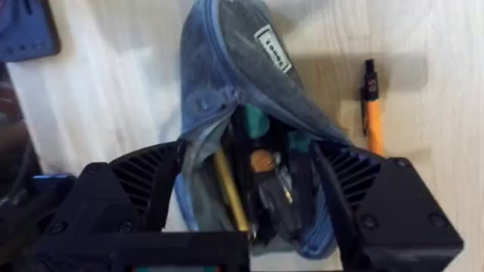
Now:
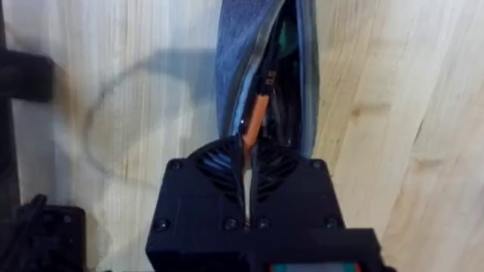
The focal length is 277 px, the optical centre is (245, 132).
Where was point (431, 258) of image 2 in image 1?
out of view
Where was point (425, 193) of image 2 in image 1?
out of view
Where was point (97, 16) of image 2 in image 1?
[96, 133]
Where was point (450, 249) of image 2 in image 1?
out of view
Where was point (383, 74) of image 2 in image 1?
[406, 108]
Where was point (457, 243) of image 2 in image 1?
out of view
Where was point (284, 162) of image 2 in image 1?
on the gripper
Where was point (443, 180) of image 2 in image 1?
out of view
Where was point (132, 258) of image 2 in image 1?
out of view
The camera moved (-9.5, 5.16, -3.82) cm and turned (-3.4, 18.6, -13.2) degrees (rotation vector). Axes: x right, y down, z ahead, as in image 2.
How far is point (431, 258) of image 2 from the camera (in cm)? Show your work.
Match in image 1: out of view, so can't triangulate
Estimated depth ≈ 39.4 cm
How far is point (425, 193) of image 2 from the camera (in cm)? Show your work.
Match in image 1: out of view, so can't triangulate
Estimated depth ≈ 35.9 cm
